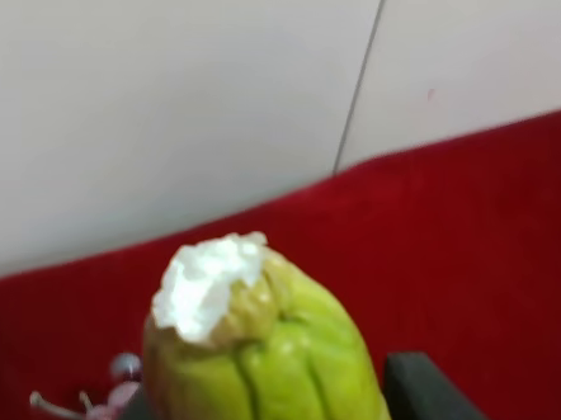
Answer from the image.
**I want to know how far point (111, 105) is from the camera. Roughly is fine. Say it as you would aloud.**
forty-eight centimetres

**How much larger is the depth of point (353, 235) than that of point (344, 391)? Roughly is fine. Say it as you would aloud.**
forty-seven centimetres

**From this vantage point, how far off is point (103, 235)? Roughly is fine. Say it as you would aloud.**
fifty-five centimetres

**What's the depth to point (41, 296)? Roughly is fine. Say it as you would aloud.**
forty-seven centimetres

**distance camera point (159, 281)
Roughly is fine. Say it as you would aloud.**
forty-nine centimetres

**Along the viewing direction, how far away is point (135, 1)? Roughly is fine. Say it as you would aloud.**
forty-four centimetres

